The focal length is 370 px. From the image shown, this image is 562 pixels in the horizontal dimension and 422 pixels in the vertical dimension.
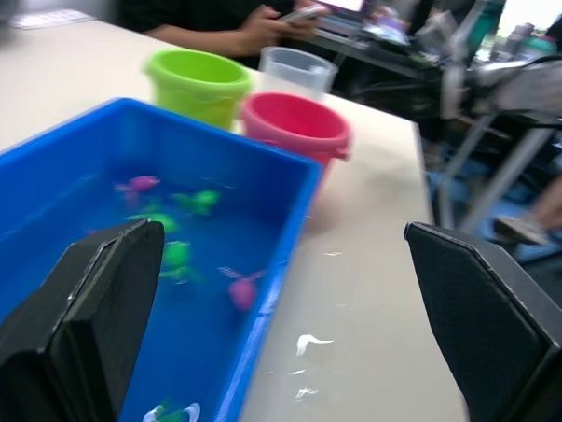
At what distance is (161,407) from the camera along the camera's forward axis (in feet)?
0.595

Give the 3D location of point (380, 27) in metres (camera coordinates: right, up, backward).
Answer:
(0.343, 0.631, -1.257)

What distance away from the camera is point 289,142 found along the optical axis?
333 millimetres

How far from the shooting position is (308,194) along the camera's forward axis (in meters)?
0.285

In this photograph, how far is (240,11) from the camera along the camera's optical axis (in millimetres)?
992

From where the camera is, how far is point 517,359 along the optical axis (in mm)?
61

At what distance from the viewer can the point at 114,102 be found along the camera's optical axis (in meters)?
0.314

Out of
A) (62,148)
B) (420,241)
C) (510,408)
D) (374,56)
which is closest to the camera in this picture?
(510,408)

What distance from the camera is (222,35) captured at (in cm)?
90.0

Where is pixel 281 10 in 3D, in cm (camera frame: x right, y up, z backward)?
(-0.1, 58.9, -107.1)

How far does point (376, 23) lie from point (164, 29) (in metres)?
0.783

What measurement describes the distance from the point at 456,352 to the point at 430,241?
2.5 cm

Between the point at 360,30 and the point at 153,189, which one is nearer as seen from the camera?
the point at 153,189

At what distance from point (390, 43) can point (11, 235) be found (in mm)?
1181

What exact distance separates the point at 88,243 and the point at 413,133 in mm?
709

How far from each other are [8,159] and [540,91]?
0.535m

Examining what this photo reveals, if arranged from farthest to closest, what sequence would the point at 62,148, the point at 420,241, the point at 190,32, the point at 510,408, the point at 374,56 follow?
the point at 374,56 > the point at 190,32 > the point at 62,148 > the point at 420,241 > the point at 510,408

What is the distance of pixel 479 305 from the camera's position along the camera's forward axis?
69 mm

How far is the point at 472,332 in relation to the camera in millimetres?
71

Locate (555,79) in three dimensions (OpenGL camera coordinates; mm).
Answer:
(316, 151, -421)

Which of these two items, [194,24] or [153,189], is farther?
[194,24]
